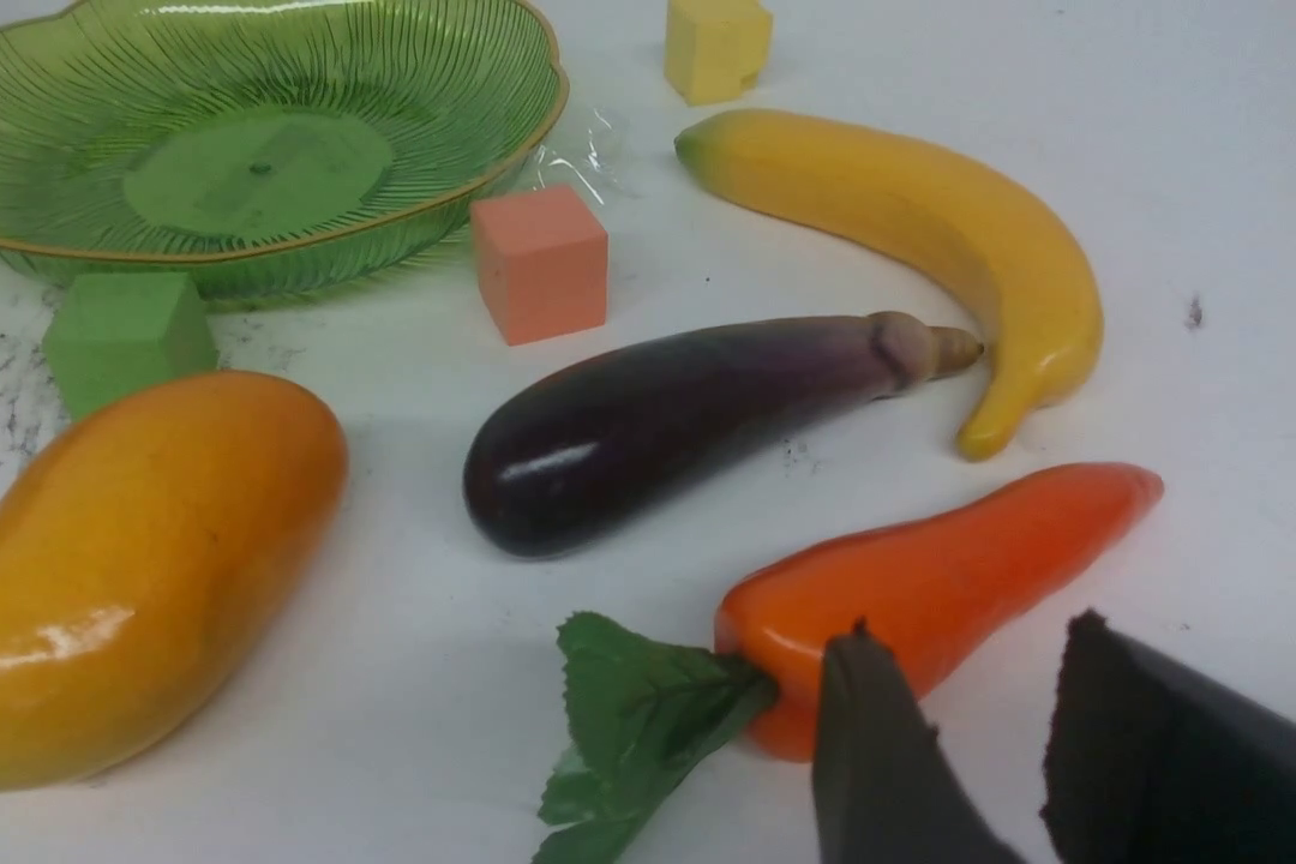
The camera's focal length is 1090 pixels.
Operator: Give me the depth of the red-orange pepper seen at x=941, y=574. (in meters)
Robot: 0.239 m or so.
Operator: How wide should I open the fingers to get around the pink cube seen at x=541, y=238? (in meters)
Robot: The pink cube seen at x=541, y=238: about 0.044 m.
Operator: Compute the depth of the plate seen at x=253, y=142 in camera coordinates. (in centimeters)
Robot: About 46.1 cm from the camera.
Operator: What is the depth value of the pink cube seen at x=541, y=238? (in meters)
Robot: Depth: 0.334 m.
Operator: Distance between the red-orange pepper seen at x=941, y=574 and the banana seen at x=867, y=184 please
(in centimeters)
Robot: approx 17.7 cm
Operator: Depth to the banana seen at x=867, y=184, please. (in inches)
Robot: I'd estimate 14.5 in.
